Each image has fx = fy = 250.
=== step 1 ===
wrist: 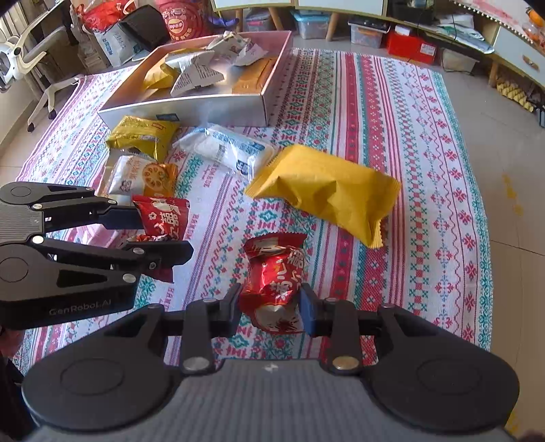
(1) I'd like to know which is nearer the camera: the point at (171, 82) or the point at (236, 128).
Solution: the point at (236, 128)
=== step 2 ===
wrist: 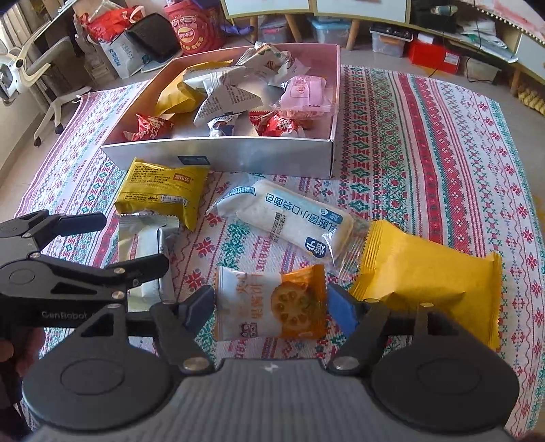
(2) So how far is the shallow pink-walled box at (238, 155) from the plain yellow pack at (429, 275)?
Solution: about 17.2cm
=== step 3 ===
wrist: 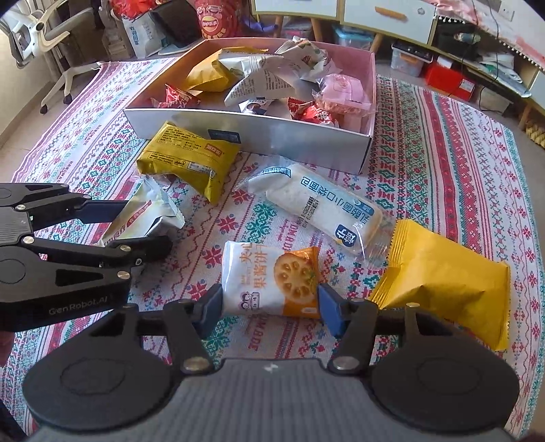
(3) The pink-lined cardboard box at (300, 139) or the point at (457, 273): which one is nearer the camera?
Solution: the point at (457, 273)
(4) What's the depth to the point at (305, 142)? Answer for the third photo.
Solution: about 19.9cm
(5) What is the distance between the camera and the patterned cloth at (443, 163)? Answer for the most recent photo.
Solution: about 21.9cm
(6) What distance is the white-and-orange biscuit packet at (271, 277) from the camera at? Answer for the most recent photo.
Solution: about 14.0cm
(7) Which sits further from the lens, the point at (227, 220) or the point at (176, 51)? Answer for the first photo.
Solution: the point at (176, 51)
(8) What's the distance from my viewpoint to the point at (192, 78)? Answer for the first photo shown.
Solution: about 29.5cm
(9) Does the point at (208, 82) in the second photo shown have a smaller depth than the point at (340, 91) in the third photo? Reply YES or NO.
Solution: NO
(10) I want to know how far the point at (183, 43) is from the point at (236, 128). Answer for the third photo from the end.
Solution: about 25.5cm
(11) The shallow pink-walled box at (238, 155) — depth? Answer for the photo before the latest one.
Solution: about 20.9cm
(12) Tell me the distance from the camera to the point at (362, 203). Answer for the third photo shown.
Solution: about 17.3cm
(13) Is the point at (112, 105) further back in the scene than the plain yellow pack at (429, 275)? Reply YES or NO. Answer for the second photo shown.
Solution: YES
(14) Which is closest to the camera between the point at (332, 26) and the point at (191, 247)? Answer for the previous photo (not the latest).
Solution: the point at (191, 247)
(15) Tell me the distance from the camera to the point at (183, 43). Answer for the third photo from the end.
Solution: about 34.2cm
